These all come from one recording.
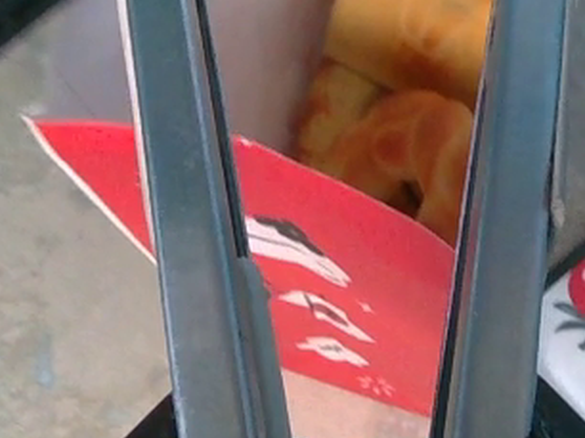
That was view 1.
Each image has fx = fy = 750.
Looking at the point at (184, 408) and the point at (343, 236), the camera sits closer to the point at (184, 408).
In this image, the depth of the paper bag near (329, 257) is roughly 21.6 centimeters.
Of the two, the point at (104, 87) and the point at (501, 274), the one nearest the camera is the point at (501, 274).
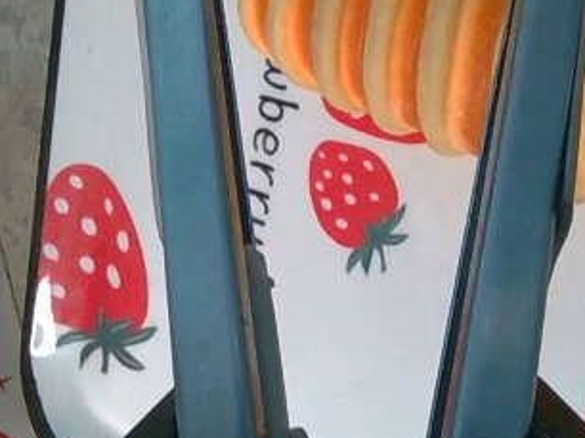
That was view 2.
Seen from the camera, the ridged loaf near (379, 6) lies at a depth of 17.3 centimeters.
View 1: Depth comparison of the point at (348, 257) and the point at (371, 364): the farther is the point at (371, 364).
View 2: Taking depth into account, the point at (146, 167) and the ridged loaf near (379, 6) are 15.0 centimeters apart.
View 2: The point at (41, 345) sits 33.6 centimeters from the camera.
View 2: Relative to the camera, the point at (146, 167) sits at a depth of 29.8 centimeters.
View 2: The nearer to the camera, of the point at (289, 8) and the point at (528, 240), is the point at (528, 240).
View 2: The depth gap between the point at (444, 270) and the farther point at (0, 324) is 14.1 centimeters.
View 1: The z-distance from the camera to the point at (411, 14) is 31.3 centimeters.
